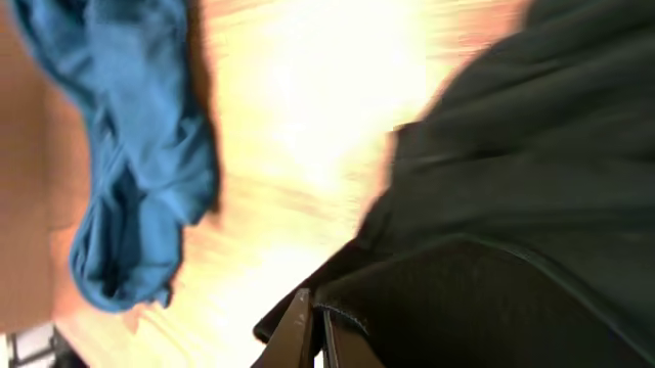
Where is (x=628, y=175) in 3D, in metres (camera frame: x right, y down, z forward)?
(0.126, -0.003, 0.136)

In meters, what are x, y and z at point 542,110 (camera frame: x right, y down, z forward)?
(0.100, -0.033, 0.151)

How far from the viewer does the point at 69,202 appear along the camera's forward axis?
1.763 ft

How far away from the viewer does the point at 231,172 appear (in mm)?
305

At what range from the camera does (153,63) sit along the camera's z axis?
0.957ft

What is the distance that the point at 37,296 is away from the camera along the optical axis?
612 mm

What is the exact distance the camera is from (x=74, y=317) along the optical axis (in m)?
0.57

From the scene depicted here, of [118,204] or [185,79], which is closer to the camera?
[185,79]

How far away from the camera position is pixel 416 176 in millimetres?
191

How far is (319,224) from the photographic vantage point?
0.25m

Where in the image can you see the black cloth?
(318,329)

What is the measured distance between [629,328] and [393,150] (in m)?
0.13

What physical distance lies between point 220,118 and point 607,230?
0.938 feet

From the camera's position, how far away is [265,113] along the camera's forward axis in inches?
10.84

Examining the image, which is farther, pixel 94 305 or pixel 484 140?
pixel 94 305

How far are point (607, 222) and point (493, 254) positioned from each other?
4.8 centimetres

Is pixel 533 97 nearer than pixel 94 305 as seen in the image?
Yes

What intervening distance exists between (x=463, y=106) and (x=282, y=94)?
143 millimetres
